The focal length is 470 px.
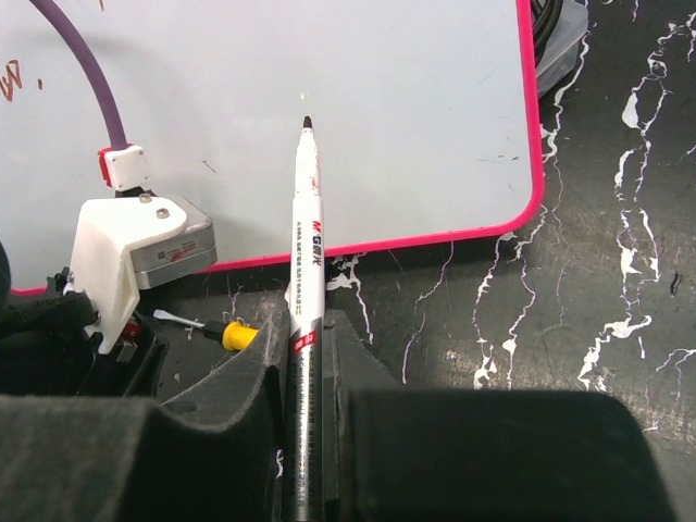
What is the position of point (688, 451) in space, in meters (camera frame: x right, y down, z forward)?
(0.158, 0.088, 0.220)

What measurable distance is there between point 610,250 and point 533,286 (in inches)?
1.82

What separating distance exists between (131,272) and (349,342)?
5.09 inches

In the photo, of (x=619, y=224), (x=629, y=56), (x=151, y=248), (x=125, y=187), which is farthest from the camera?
(x=629, y=56)

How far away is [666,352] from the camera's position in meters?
0.24

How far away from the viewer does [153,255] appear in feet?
0.67

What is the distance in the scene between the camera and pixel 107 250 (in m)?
0.20

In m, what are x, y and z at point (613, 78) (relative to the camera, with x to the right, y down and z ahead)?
(0.172, -0.118, 0.309)

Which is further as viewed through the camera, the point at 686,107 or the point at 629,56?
the point at 629,56

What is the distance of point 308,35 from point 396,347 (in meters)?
0.18

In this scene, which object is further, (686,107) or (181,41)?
(686,107)

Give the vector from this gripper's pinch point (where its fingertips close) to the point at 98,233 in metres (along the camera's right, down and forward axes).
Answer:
(-0.096, -0.031, 0.052)

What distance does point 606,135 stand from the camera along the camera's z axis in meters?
0.29

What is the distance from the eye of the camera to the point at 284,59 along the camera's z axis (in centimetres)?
24.1

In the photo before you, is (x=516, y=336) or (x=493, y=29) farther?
(x=516, y=336)

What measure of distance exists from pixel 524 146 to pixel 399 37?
81 millimetres

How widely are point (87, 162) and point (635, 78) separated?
356mm

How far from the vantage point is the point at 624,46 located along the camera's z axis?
1.040 ft

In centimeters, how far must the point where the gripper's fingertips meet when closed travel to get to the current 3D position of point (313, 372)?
4.0

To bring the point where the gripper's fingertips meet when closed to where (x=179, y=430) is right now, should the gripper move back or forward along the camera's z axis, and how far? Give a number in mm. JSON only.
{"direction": "back", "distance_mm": 113}

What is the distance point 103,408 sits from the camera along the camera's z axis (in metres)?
0.03

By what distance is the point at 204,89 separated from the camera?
258 mm

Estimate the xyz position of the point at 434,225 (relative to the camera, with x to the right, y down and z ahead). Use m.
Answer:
(0.049, -0.020, 0.268)

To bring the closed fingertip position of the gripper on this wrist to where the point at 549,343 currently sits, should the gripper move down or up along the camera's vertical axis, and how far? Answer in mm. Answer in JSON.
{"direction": "down", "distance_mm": 25}

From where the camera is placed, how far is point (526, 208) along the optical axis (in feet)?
0.83

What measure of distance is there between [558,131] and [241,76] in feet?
0.66

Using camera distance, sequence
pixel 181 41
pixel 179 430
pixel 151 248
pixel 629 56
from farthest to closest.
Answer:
pixel 629 56
pixel 181 41
pixel 151 248
pixel 179 430
